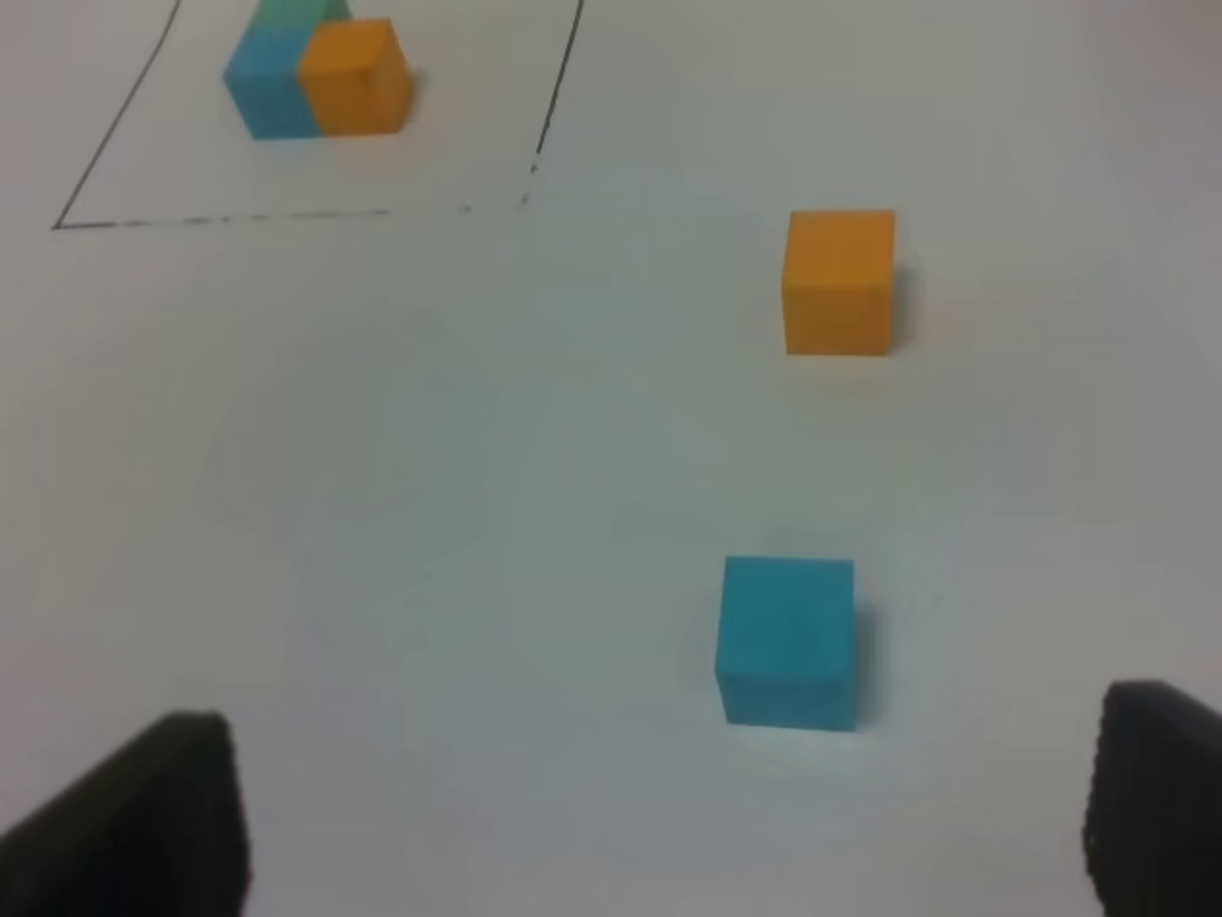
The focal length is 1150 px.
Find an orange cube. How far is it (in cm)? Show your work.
Position in the image: (841, 279)
Opposite edges: (838, 211), (838, 354)
Size in the image = 354 - 211 = 143 px
True size ~ 5.6 cm
Depth = focal length * true size / size in the image = 1150 * 5.6 / 143 = 45.0 cm
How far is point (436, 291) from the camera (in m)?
0.536
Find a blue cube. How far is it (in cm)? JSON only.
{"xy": [787, 640], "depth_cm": 35.3}
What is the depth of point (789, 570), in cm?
36.9
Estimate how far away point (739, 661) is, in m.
0.352
